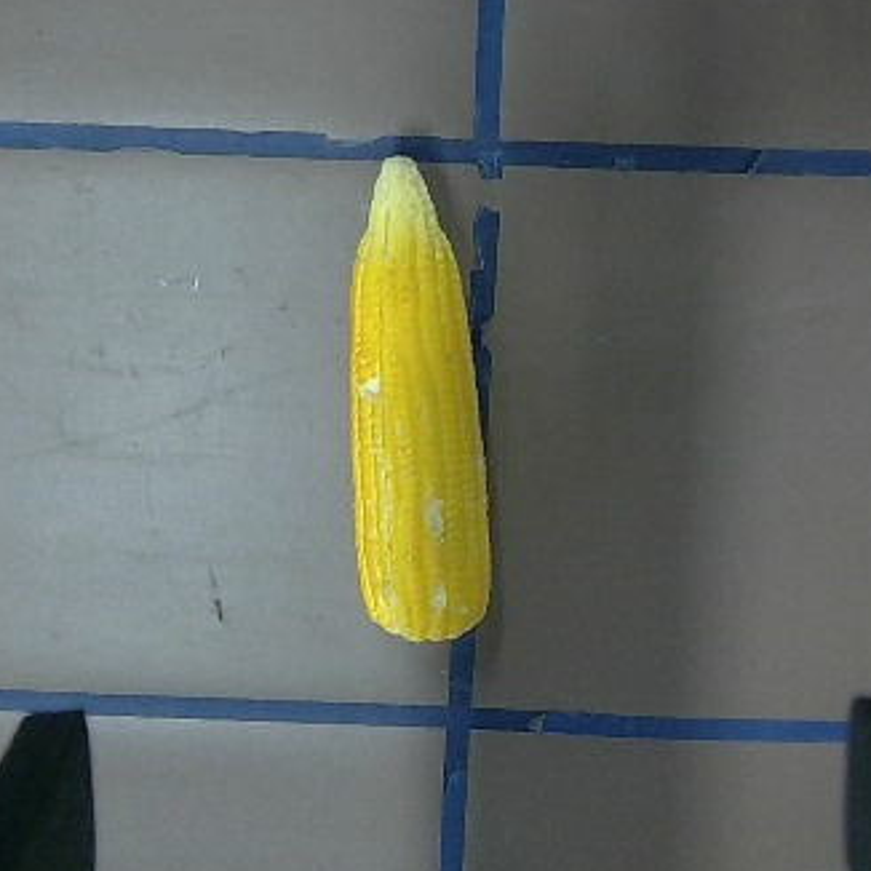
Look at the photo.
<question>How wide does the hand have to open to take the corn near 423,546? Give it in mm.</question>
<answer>Around 47 millimeters</answer>
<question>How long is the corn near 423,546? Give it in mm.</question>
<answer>Around 182 millimeters</answer>
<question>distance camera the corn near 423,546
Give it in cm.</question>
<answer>Around 45.5 centimeters</answer>
